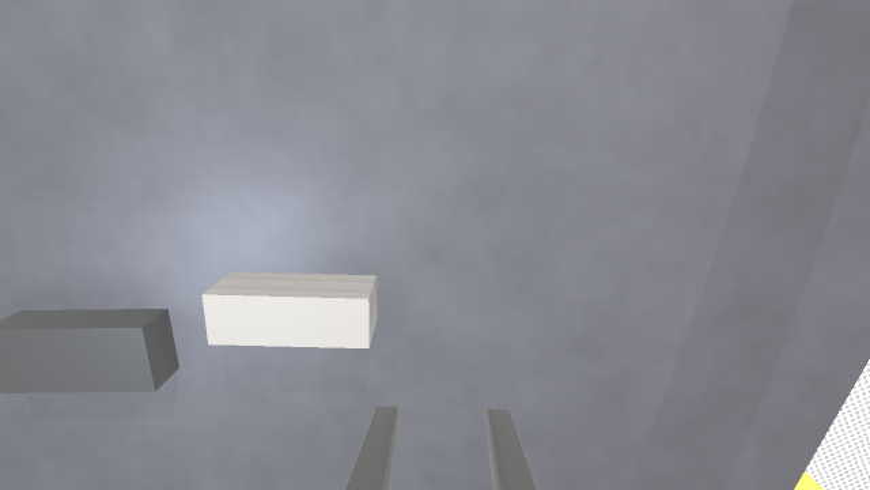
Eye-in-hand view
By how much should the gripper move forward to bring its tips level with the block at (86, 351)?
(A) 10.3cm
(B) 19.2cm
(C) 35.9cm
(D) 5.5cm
(B)
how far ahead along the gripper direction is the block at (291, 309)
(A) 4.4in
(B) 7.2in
(B)
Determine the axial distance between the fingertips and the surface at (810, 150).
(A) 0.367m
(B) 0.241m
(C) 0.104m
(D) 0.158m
(B)
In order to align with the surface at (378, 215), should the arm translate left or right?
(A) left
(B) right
(A)
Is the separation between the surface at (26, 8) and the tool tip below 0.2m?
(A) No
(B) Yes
(A)
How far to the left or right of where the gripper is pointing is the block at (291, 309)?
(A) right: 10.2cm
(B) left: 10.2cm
(B)
